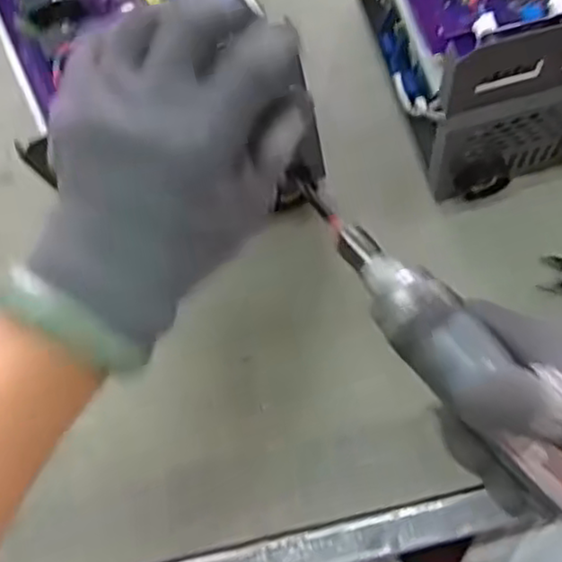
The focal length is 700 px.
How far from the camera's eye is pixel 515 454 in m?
0.317

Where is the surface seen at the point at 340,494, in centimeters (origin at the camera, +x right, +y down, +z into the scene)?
(4.1, 13.5, 48.0)

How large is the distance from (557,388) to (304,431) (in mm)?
225

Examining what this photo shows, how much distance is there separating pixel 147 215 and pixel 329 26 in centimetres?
36.7

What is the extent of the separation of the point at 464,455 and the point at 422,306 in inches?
3.04

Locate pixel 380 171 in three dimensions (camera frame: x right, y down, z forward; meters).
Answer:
(0.077, -0.084, 0.526)

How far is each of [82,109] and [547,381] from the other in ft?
0.723

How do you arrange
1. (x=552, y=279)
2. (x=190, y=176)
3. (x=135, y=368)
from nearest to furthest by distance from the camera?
(x=190, y=176) < (x=135, y=368) < (x=552, y=279)

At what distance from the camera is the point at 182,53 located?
26.6 cm

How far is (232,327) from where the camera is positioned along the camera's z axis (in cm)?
50.0

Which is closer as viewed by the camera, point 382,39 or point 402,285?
point 402,285

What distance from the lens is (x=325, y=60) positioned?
0.567 meters

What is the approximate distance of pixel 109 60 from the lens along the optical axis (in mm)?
271

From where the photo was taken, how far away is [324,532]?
46.6 cm

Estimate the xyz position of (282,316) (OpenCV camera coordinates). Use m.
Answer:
(0.003, 0.022, 0.497)

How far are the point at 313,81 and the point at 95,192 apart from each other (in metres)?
0.332

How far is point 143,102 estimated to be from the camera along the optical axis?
263 mm

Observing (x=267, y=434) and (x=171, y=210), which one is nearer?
(x=171, y=210)

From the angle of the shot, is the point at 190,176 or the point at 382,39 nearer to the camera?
the point at 190,176

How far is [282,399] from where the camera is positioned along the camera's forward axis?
495mm

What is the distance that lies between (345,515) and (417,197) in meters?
0.222

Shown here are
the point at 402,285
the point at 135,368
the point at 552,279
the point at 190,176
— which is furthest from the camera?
the point at 552,279

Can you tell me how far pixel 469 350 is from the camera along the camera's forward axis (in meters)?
0.333
